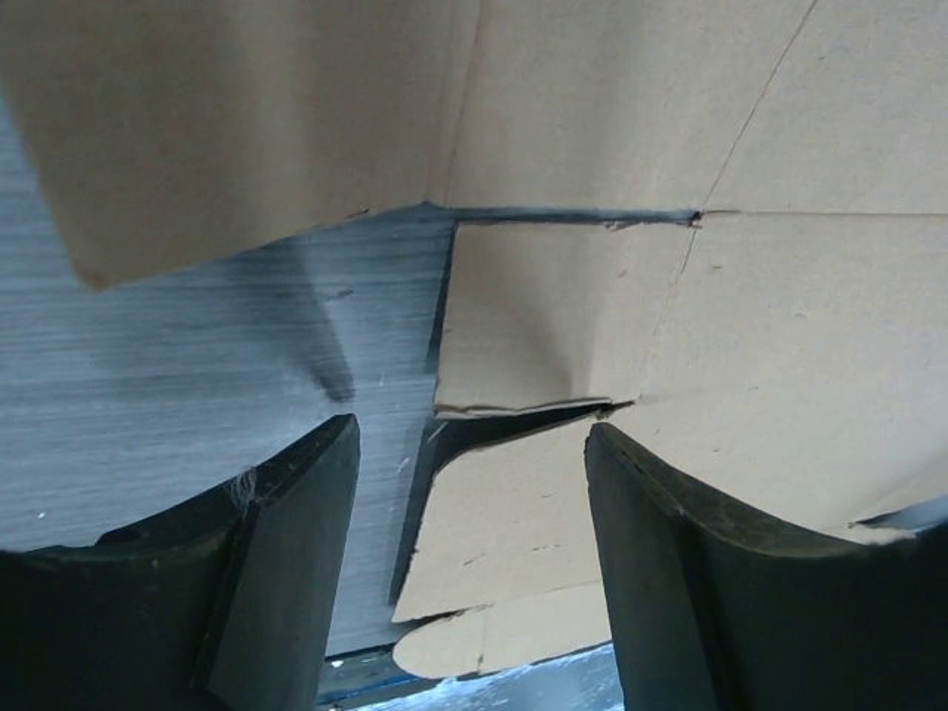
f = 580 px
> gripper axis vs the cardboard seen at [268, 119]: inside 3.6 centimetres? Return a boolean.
False
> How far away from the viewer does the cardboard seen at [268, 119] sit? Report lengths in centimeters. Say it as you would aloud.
Nine centimetres.
